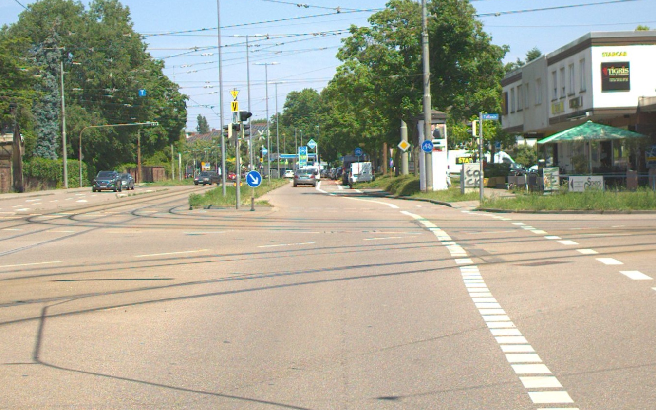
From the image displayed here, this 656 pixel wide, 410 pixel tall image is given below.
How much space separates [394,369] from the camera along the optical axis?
12362 mm

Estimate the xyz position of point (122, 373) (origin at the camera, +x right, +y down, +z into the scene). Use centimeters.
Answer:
(-151, 123, 1228)

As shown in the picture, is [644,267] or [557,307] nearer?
[557,307]

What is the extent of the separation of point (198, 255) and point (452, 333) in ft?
45.4

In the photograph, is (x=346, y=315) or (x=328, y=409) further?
(x=346, y=315)

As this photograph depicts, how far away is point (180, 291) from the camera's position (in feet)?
66.2

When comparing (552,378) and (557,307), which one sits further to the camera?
(557,307)

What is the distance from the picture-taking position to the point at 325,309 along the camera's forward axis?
17.5 metres

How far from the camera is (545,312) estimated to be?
16.7m

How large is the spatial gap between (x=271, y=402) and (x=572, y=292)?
8.94 meters

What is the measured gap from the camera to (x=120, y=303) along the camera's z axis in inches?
735

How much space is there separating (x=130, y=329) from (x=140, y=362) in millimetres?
2678

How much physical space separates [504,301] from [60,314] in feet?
15.7

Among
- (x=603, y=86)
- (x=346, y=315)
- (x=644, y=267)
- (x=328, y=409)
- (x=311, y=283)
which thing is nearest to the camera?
(x=328, y=409)

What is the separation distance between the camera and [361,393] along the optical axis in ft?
36.3

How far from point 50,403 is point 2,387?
88 centimetres

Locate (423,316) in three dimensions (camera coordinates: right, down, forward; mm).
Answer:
(950, 1102, 16660)

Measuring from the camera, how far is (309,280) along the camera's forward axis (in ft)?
71.3

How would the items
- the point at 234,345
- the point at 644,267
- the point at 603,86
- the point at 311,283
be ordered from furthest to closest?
the point at 603,86 → the point at 644,267 → the point at 311,283 → the point at 234,345

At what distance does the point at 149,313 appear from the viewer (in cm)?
1720

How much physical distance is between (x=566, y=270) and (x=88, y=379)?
11517mm

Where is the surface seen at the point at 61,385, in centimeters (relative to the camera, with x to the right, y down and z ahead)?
(-187, 126, 1171)

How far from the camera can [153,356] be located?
524 inches
